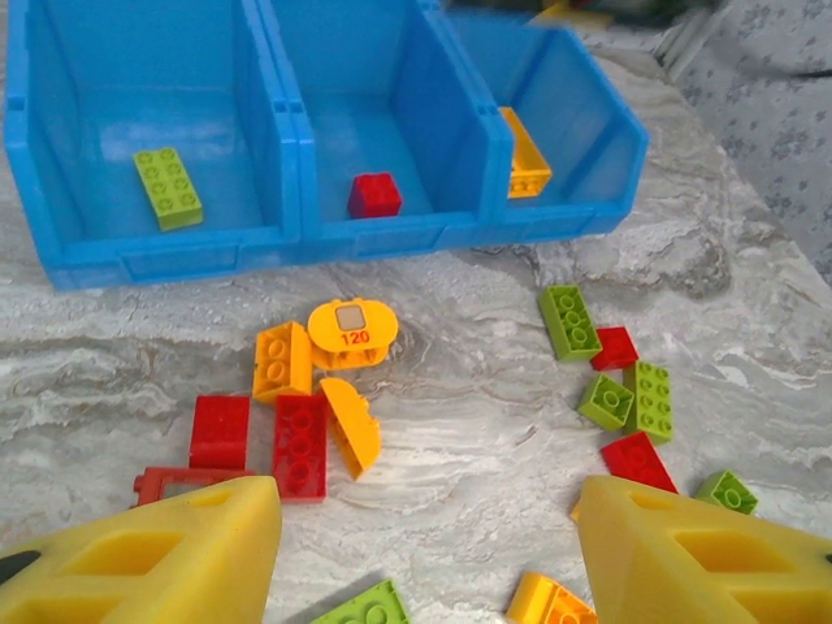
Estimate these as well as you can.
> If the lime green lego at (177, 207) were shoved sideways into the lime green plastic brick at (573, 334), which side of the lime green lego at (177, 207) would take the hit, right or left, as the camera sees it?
Right.
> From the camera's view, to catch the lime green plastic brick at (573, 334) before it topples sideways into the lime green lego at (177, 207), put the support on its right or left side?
Left.
